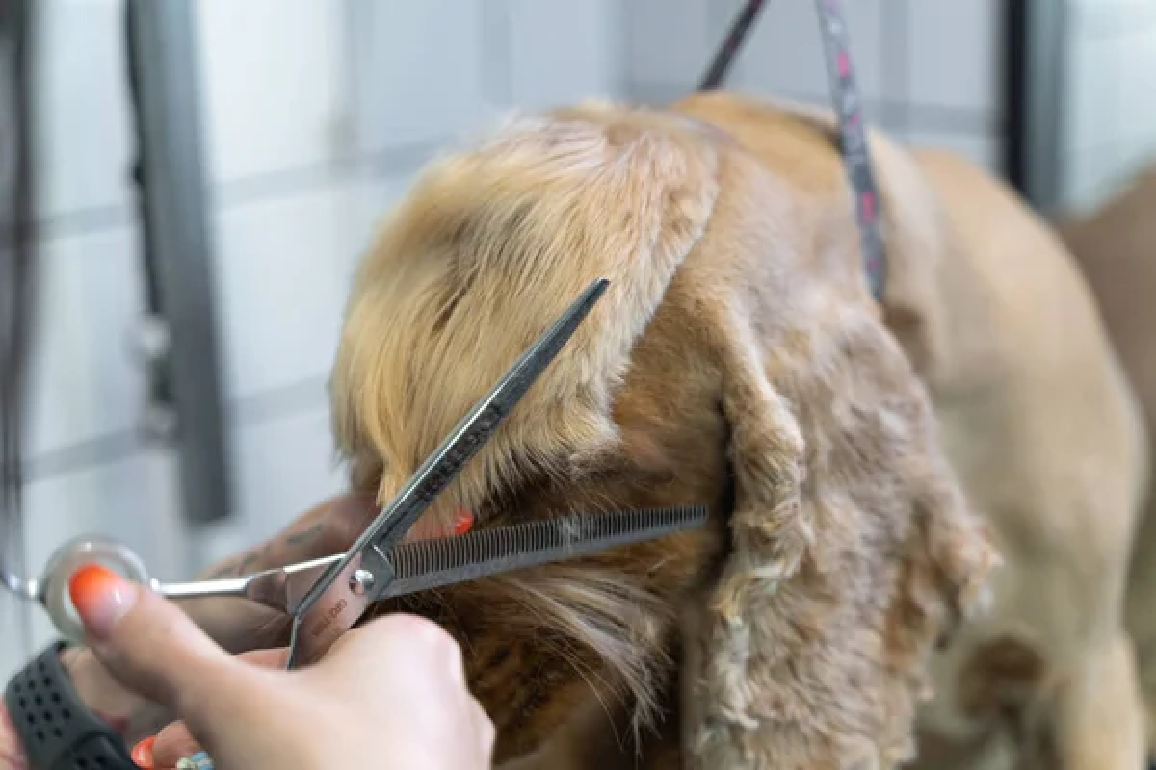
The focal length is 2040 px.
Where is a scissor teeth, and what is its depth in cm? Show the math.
Position in the image: (528, 545)
Edge pixels: (394, 568), (706, 511)
Size in pixels = sqrt((706 - 394)^2 + (568 - 511)^2) = 317 px
Physical size ≈ 8.3 cm
Distance from the camera = focal length * physical size / size in pixels = 2040 * 8.3 / 317 = 53.4 cm
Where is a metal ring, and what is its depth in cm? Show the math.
Position in the image: (72, 564)
Edge pixels: (49, 611), (122, 543)
Size in pixels = sqrt((122 - 49)^2 + (611 - 543)^2) = 100 px
Physical size ≈ 2.4 cm
Distance from the camera = focal length * physical size / size in pixels = 2040 * 2.4 / 100 = 49.0 cm
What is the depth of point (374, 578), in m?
0.51
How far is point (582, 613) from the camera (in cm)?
56.2
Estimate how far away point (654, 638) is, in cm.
58.0
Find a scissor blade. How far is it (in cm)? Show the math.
Position in the image: (419, 493)
Edge pixels: (288, 667), (600, 278)
Size in pixels = sqrt((600 - 288)^2 + (667 - 278)^2) = 499 px
Physical size ≈ 12.4 cm
Distance from the camera = focal length * physical size / size in pixels = 2040 * 12.4 / 499 = 50.7 cm
